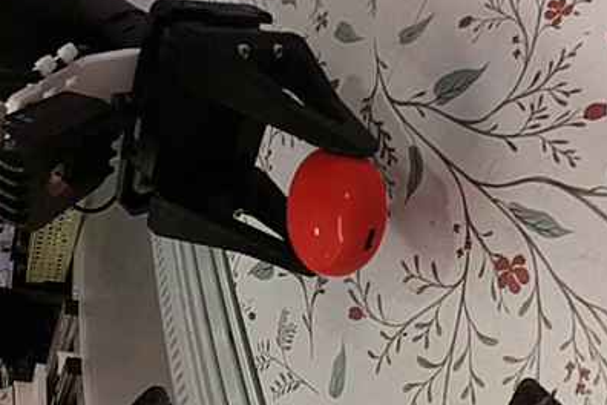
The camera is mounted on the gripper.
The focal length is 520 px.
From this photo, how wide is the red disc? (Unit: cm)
My estimate is 3.5 cm.
